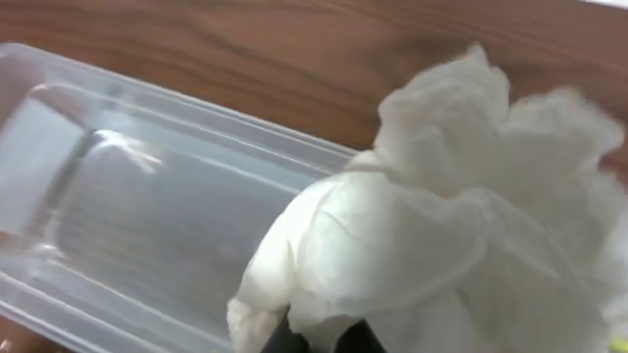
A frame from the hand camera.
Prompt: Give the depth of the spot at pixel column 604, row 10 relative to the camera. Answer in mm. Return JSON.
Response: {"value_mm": 322}

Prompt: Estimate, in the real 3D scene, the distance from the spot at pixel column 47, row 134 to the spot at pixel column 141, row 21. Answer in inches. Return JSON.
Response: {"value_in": 5.8}

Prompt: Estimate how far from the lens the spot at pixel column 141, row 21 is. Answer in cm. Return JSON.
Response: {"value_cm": 37.1}

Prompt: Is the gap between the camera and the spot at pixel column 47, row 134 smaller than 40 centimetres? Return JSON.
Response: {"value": true}

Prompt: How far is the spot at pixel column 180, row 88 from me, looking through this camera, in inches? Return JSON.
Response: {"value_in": 13.5}

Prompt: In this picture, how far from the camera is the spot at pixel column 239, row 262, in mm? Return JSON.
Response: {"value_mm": 282}

